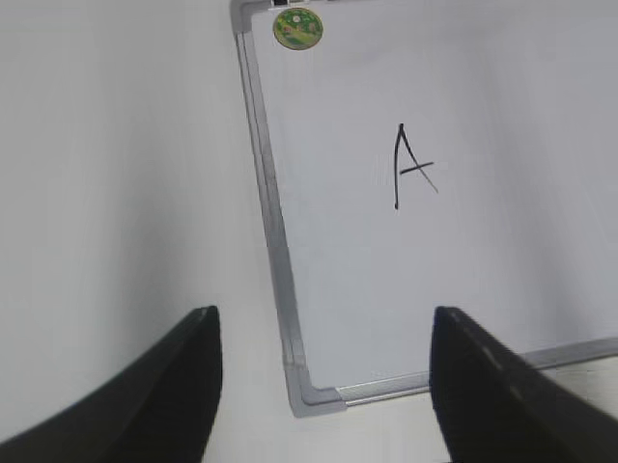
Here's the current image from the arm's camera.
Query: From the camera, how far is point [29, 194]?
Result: About 460 mm from the camera.
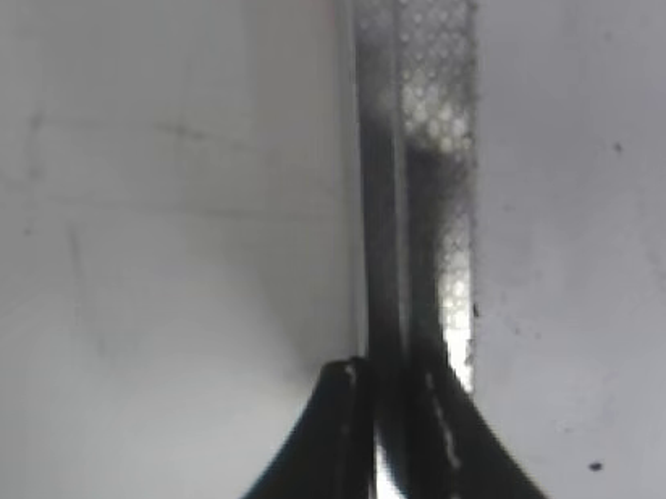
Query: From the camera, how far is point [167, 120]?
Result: About 105 mm from the camera.
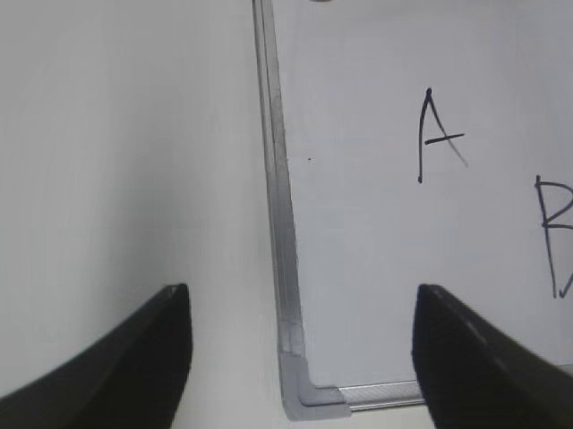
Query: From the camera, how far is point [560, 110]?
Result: About 419 mm from the camera.
